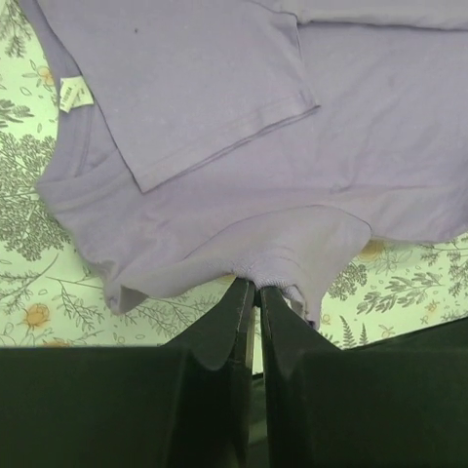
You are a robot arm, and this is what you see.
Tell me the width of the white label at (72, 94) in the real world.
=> The width across the white label at (72, 94) works out to 2.5 cm.
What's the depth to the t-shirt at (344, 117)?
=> From the look of it, the t-shirt at (344, 117) is 38.8 cm from the camera.
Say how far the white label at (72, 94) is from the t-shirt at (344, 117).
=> The direct distance between the white label at (72, 94) and the t-shirt at (344, 117) works out to 25.4 cm.
